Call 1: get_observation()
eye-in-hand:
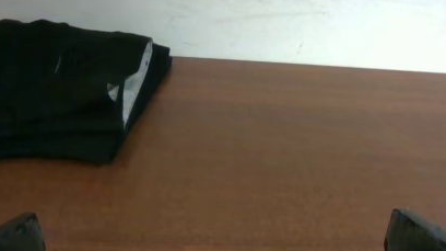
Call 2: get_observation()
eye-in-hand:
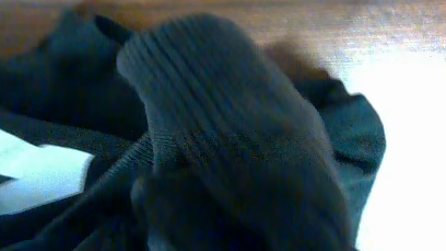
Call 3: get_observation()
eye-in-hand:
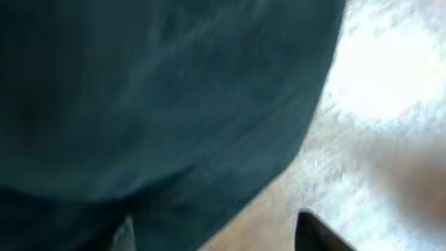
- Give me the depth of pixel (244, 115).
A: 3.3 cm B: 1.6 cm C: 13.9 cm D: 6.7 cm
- C
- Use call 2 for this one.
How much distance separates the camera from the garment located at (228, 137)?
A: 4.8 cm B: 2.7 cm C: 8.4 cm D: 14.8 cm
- C
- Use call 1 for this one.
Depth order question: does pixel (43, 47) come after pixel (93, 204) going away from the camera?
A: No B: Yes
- B
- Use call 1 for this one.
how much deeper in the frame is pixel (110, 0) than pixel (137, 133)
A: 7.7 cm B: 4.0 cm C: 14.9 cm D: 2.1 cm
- C
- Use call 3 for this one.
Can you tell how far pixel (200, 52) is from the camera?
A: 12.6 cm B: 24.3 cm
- A
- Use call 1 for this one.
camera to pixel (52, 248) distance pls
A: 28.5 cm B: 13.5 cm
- A
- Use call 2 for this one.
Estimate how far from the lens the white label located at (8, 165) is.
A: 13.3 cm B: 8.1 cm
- A
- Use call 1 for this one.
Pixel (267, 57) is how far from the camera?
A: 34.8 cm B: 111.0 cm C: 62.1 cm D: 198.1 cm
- C
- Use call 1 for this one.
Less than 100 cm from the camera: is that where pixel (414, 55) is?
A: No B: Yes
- B
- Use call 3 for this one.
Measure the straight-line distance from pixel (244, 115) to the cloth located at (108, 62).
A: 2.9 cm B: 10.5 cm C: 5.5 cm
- C
